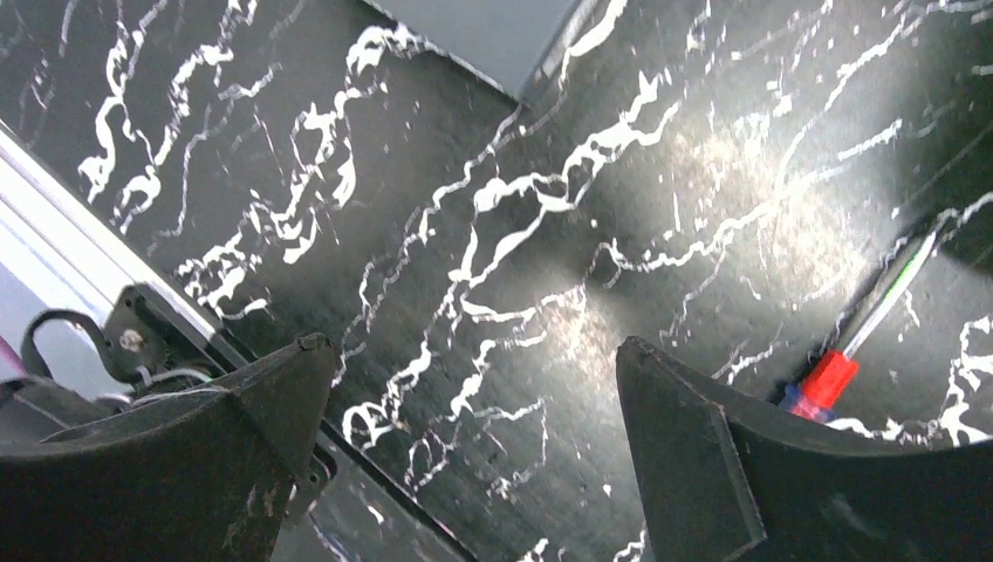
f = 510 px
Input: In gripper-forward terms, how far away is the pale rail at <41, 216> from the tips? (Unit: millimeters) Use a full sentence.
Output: The gripper's remaining advance to be level with the pale rail at <41, 216> is 199 millimeters.
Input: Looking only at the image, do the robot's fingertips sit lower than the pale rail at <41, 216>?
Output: Yes.
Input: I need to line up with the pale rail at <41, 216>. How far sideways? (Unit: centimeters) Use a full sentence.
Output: Compared with the fingertips, the pale rail at <41, 216> sits off to the side by 32.5 centimeters to the left.
